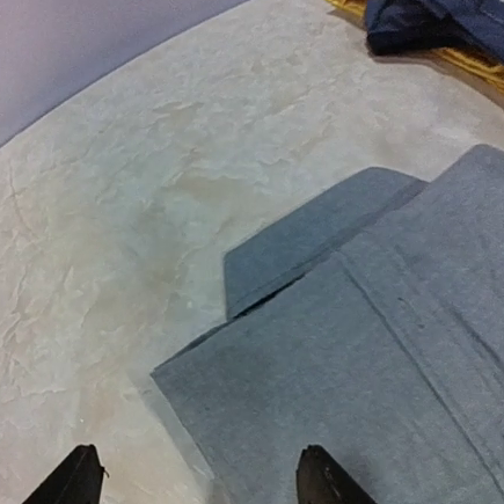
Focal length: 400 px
Along the approach axis only, how far from the fingertips to the grey cloth near <415, 356>?
A: 0.617 m
B: 0.148 m
C: 0.302 m
D: 0.073 m
D

With respect to the gripper, is the grey cloth near <415, 356> located on the left or on the right?
A: right
B: left
A

